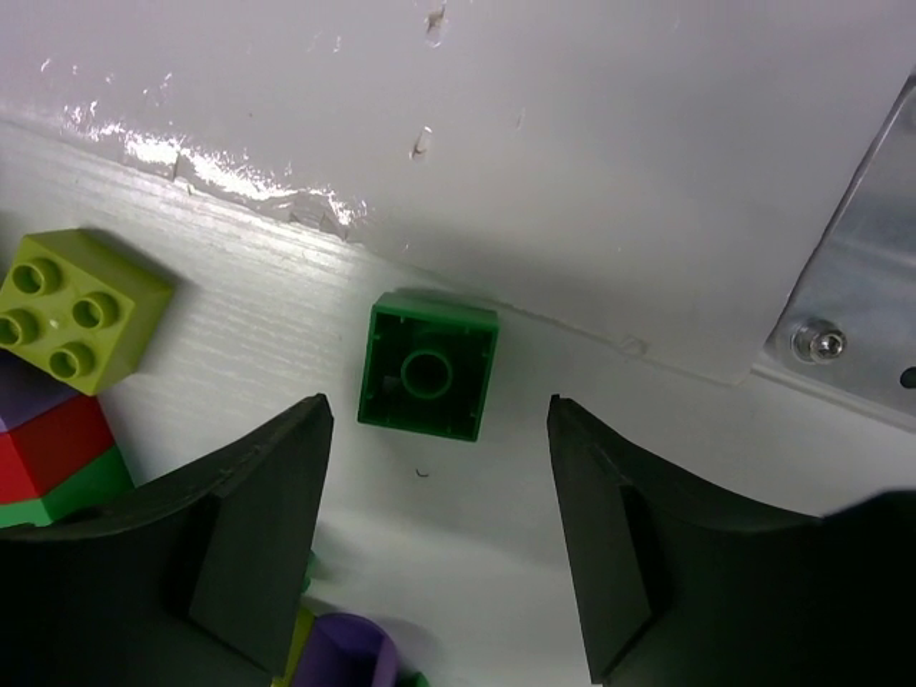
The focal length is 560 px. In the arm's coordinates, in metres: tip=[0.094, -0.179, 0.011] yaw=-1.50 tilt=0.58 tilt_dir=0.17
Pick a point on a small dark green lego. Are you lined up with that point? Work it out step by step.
Small dark green lego: at (431, 347)
Spot straight below the gripper: (438, 413)
Offset right in the picture ~ -0.002 m
Offset up in the picture ~ 0.018 m
Picture right, in the arm's axes = (cos(yaw), sin(yaw)) = (cos(-1.50), sin(-1.50)) = (0.071, -0.997)
Picture up, in the arm's axes = (-sin(yaw), cos(yaw)) = (0.997, 0.071)
Move = offset right * picture right + offset up * picture up = -0.002 * (0.071, -0.997) + 0.018 * (0.997, 0.071) = (0.018, 0.003) m
Goal = tip + move = (0.094, -0.179) + (0.018, 0.003) = (0.112, -0.176) m
Distance to move = sqrt(0.018**2 + 0.003**2) = 0.018 m
Lined up (within 0.02 m)? 0.018 < 0.02, so yes
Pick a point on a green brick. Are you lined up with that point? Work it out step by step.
Green brick: at (80, 311)
Spot straight below the gripper: (438, 413)
Offset right in the picture ~ -0.092 m
Offset up in the picture ~ 0.029 m
Picture right, in the arm's axes = (cos(yaw), sin(yaw)) = (cos(-1.50), sin(-1.50)) = (0.071, -0.997)
Picture up, in the arm's axes = (-sin(yaw), cos(yaw)) = (0.997, 0.071)
Move = offset right * picture right + offset up * picture up = -0.092 * (0.071, -0.997) + 0.029 * (0.997, 0.071) = (0.022, 0.094) m
Goal = tip + move = (0.094, -0.179) + (0.022, 0.094) = (0.116, -0.085) m
Distance to move = sqrt(0.022**2 + 0.094**2) = 0.097 m
Lined up (within 0.02 m)? 0.097 >= 0.02, so no
